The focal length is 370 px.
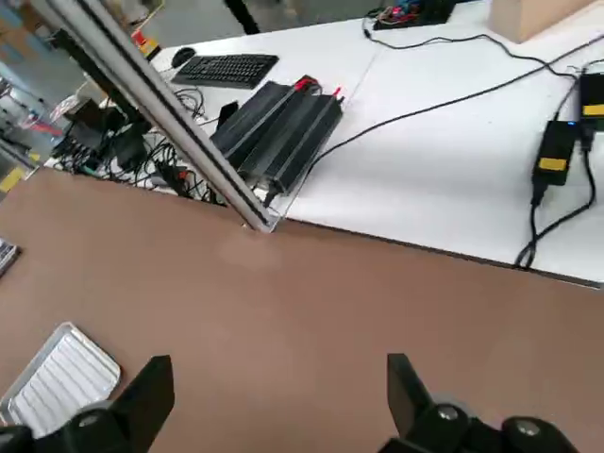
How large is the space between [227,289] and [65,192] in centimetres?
80.7

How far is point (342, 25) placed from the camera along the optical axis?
105.1 cm

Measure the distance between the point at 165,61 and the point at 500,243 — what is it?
4.662 ft

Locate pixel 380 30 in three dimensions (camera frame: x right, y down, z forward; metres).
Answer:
(0.203, -0.518, 0.952)

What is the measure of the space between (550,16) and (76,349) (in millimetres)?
1139

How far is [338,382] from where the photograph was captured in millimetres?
503

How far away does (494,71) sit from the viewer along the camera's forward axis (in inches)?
28.06

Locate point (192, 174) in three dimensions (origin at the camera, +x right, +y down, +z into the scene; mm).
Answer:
(-277, -136, 917)

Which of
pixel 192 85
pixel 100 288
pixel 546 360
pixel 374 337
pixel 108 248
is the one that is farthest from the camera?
pixel 192 85

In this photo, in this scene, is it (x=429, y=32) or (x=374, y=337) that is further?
(x=429, y=32)

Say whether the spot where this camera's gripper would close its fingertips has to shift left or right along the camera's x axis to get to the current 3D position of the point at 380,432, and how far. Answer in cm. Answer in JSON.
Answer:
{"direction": "right", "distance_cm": 10.5}

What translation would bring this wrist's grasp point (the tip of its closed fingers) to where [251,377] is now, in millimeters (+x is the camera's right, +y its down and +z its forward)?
(-71, 175, 401)

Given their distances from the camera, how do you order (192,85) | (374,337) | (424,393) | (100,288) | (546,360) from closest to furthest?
(424,393)
(546,360)
(374,337)
(100,288)
(192,85)

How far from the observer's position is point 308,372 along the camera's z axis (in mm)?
528

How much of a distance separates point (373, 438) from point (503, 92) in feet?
2.062

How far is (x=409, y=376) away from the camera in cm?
11.8

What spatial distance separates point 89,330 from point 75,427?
2.571 ft

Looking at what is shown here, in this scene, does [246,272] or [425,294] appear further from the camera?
[246,272]

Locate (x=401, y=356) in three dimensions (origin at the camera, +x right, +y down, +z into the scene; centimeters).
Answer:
(3.6, 4.8, 13.5)

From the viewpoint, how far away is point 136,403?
0.356 feet

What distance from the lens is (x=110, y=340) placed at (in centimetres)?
71.7

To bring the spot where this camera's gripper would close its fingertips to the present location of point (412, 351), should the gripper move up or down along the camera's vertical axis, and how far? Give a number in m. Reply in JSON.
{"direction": "down", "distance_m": 0.111}

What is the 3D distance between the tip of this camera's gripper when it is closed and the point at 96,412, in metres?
0.075

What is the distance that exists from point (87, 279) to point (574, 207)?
96.5 centimetres

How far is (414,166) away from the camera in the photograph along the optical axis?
663 mm

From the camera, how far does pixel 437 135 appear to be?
68.2 centimetres

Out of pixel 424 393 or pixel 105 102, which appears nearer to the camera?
pixel 424 393
